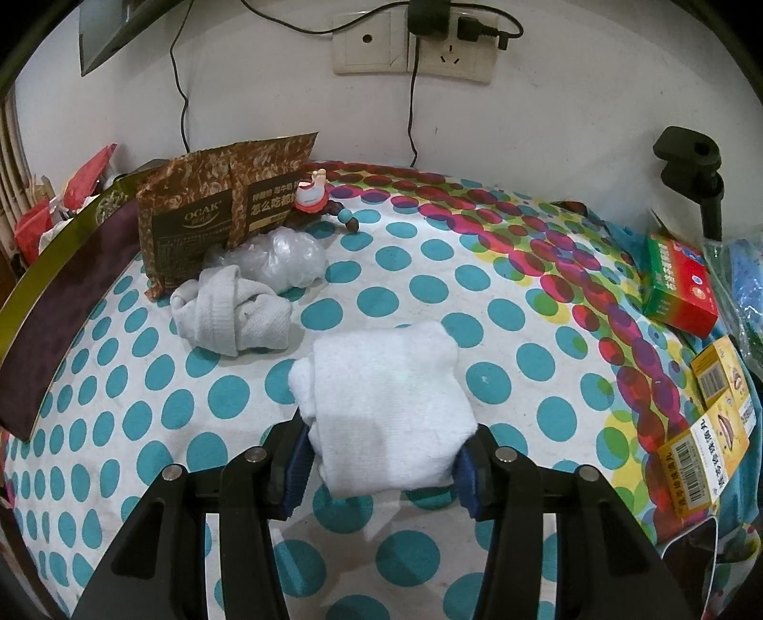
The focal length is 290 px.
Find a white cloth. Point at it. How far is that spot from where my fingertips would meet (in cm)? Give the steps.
Where the fingertips would meet: pixel (383, 405), depth ≈ 12.9 cm
White cloth: pixel (387, 409), depth ≈ 9.1 cm
Forward = object depth - fingertip depth = 9.1 - 12.9 = -3.8 cm
Right of the fingertips ≈ 0.1 cm
Down from the fingertips ≈ -0.9 cm
Straight-line distance = sqrt(forward^2 + right^2 + down^2) = sqrt((-3.8)^2 + 0.1^2 + (-0.9)^2) = 3.9 cm
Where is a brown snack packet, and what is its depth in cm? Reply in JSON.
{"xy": [205, 199], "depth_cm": 12.0}
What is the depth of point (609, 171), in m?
0.216
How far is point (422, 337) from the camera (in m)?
0.104
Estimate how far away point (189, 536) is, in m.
0.045
